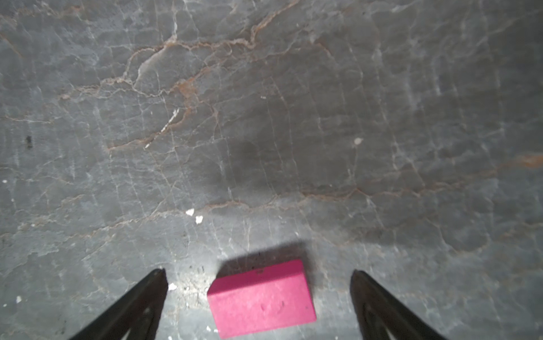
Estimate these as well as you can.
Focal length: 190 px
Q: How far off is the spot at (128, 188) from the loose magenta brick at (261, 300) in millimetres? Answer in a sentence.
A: They're about 109mm apart.
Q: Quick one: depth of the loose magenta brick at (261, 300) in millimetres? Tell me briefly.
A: Roughly 110mm from the viewpoint.
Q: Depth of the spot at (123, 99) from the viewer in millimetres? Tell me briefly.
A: About 123mm from the camera.
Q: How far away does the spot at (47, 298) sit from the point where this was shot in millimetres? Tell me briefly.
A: 149mm.
